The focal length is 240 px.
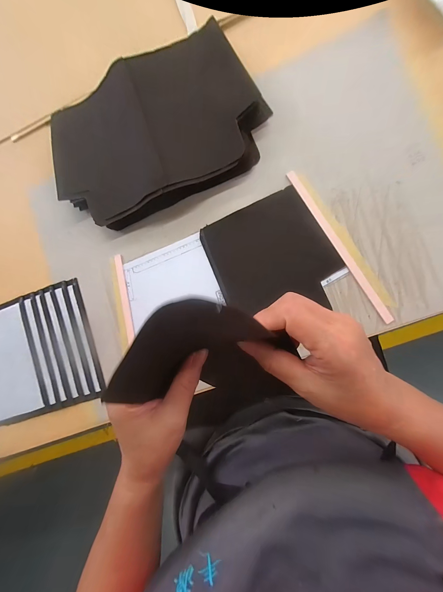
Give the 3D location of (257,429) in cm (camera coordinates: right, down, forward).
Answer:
(5.1, 18.7, 34.2)

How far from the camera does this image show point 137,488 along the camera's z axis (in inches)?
8.22

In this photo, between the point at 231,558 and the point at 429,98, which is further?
the point at 429,98

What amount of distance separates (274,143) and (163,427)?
346mm

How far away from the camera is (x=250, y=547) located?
0.199 metres

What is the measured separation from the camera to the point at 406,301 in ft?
0.941

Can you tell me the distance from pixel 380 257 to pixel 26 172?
1.735ft

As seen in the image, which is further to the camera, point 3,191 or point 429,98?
point 3,191

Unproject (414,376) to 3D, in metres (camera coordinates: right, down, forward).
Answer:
(1.148, 0.478, 1.451)

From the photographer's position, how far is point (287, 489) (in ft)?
0.757

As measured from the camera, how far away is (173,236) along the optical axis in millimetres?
336

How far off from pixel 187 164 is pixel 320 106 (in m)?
0.183

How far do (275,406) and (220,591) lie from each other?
206 millimetres

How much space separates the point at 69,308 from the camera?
0.353 meters

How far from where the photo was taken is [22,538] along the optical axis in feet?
5.637

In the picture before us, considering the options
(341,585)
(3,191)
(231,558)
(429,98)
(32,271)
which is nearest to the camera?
(341,585)

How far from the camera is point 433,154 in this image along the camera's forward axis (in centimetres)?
28.5

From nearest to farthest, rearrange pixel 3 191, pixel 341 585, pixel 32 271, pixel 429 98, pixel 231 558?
pixel 341 585 → pixel 231 558 → pixel 429 98 → pixel 3 191 → pixel 32 271

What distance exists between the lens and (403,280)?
290 millimetres

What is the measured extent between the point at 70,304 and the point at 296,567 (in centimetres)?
37.2

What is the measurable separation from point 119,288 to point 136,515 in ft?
0.822

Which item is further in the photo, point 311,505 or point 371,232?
point 371,232

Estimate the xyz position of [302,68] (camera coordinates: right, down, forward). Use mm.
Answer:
(104, -289, 311)
